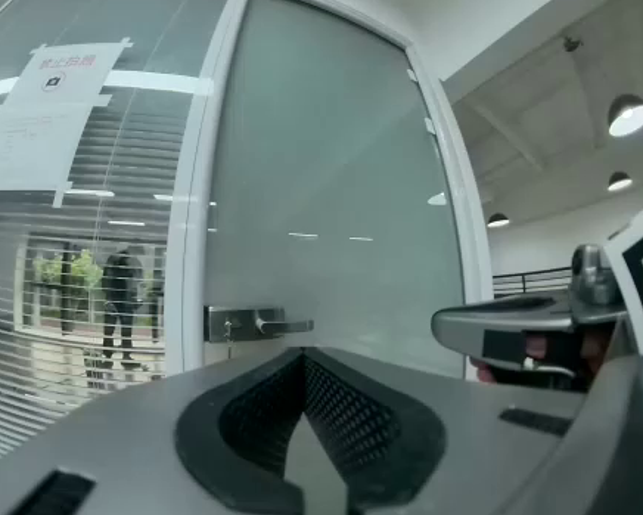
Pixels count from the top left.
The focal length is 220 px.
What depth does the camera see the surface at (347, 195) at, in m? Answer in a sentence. The estimated depth of the surface at (347, 195) from the camera is 0.597 metres.
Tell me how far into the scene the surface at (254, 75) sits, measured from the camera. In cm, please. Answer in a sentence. From the lens, the surface at (254, 75) is about 48.1 centimetres away.
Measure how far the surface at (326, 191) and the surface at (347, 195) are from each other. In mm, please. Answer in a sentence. As the crow flies, the surface at (326, 191) to the surface at (347, 195) is 65 millimetres.
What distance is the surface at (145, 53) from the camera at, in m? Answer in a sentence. The surface at (145, 53) has a depth from the camera of 0.307 metres.
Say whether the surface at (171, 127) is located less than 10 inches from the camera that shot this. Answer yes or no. no
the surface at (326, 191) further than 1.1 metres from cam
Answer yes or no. no
